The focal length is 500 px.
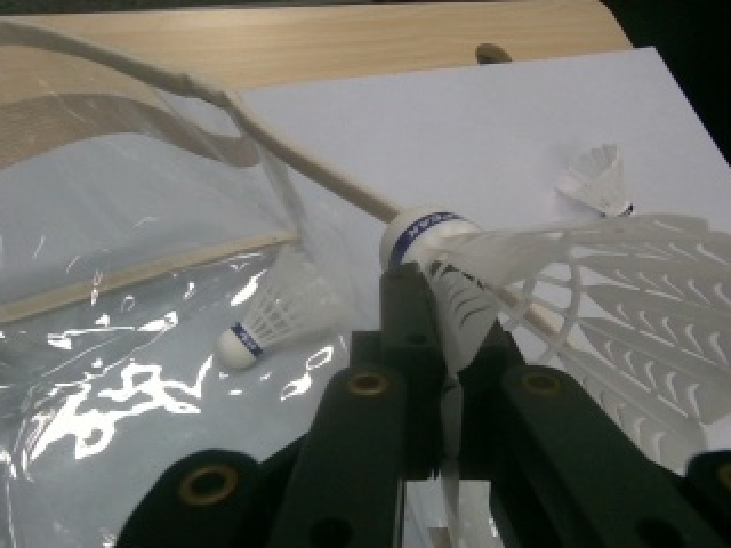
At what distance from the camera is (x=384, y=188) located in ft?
1.336

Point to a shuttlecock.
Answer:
[581,275]

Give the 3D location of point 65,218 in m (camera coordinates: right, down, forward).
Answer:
(-0.189, -0.035, 0.315)

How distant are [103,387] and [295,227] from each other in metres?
0.158

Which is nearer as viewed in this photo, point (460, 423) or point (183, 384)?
point (460, 423)

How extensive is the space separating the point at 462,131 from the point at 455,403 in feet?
1.370

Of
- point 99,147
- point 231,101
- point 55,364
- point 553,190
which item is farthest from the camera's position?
point 553,190

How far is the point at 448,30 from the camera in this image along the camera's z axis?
1.753ft

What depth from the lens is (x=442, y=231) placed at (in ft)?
0.476

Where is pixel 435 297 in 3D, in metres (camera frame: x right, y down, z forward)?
(0.015, 0.005, 0.105)

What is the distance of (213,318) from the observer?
32.6 centimetres

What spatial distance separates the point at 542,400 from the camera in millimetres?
67

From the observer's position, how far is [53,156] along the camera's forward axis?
1.064ft

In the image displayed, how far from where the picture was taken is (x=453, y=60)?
521mm

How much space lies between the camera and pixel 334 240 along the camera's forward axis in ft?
1.230

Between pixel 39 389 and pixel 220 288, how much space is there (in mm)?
115

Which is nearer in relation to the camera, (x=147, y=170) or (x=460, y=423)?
(x=460, y=423)

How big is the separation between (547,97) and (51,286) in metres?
0.478
